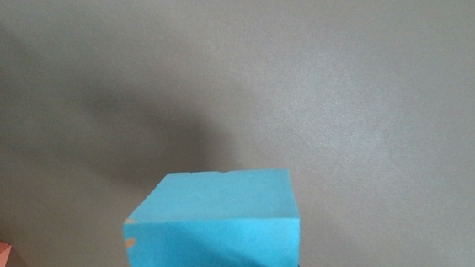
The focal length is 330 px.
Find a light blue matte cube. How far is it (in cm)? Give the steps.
Pixel: (211, 237)
Endpoints: (129, 259), (297, 259)
Size in the image = 297 − 129 = 168 px
Actual size ≈ 5.9 cm
Distance = focal length × actual size / size in the image = 330 × 5.9 / 168 = 11.6 cm
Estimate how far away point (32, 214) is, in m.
0.27
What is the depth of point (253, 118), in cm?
26.1
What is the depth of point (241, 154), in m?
0.27
